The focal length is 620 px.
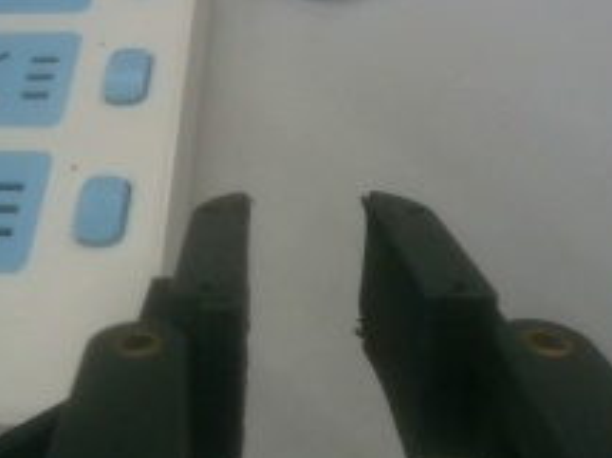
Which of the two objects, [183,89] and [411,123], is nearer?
[183,89]

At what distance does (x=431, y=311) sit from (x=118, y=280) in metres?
0.083

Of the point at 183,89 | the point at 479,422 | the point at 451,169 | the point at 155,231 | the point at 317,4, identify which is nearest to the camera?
the point at 479,422

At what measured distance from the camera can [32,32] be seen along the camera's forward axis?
0.562 feet

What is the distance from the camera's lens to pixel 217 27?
0.212 m

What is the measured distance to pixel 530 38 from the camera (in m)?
0.213

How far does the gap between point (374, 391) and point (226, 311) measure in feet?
0.298

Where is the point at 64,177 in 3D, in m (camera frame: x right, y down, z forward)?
(-0.061, -0.013, 0.149)

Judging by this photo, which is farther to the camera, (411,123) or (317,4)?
(317,4)

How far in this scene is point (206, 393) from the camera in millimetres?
77

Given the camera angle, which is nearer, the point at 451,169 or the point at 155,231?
the point at 155,231

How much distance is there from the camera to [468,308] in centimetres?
7.8

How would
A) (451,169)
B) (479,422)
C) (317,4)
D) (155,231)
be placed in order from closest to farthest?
(479,422) < (155,231) < (451,169) < (317,4)

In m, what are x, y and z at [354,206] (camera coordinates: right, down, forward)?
(0.014, -0.007, 0.181)

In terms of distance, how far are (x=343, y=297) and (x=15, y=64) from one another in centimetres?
11.2

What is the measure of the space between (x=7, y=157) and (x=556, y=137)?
0.159 meters

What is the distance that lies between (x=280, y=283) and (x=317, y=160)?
0.135 ft

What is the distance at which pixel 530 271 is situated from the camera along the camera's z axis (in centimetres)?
17.4

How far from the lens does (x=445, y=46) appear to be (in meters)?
0.211

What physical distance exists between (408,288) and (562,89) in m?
0.147

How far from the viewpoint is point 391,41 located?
211 millimetres

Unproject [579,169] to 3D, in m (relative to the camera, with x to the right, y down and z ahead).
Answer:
(0.081, -0.018, 0.190)

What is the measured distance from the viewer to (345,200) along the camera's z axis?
0.182 meters
